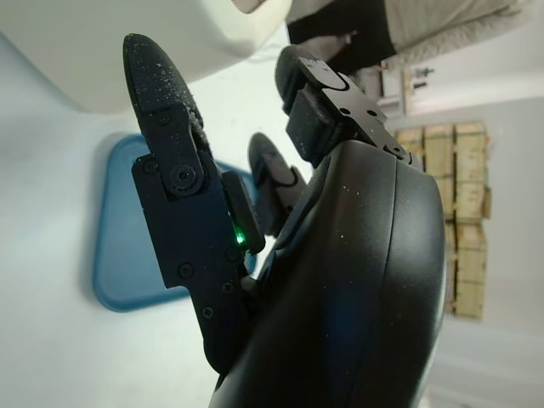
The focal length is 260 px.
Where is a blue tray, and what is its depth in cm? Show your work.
Position in the image: (127, 280)
Edges: (107, 169), (145, 306)
Size in the image = √((145 - 107)² + (306 - 169)²) = 142 px
Actual size ≈ 13.3 cm
Depth = focal length × actual size / size in the image = 260 × 13.3 / 142 = 24.4 cm
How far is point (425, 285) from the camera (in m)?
0.060
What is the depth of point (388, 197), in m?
0.069
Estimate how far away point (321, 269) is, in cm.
5.8
